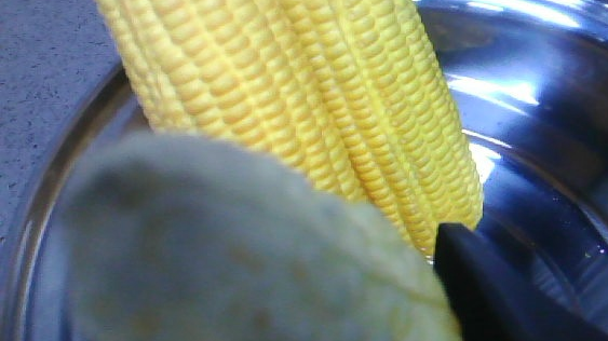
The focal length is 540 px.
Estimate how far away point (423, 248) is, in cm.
19.7
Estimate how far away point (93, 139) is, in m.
0.155
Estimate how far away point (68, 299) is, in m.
0.123
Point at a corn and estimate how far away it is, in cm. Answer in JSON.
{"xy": [260, 12], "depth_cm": 14.0}
